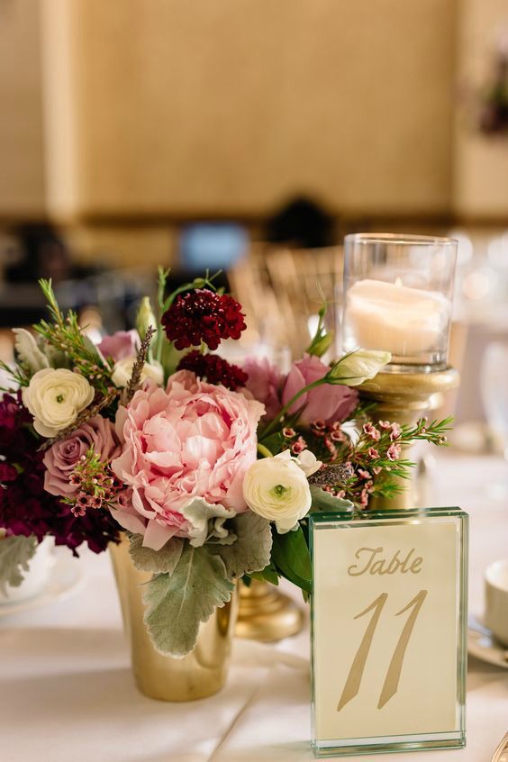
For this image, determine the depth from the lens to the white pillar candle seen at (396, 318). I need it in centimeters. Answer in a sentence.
The camera sees the white pillar candle seen at (396, 318) at a depth of 97.3 cm.
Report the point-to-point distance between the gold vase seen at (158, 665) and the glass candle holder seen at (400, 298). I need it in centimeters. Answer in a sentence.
The segment joining the gold vase seen at (158, 665) and the glass candle holder seen at (400, 298) has a length of 32.1 cm.
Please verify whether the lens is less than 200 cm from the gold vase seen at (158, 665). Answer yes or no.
yes
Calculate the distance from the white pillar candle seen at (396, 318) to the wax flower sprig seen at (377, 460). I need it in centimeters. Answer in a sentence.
The vector from the white pillar candle seen at (396, 318) to the wax flower sprig seen at (377, 460) has a length of 11.9 cm.
